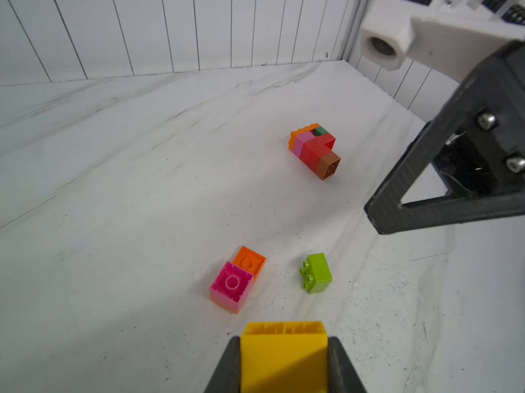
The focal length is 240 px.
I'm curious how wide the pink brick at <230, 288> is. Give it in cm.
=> 3.4
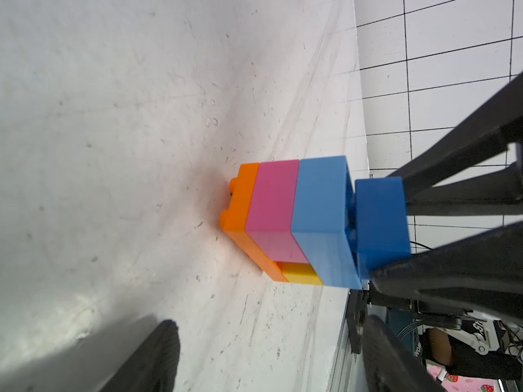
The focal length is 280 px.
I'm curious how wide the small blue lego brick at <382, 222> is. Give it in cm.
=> 1.9
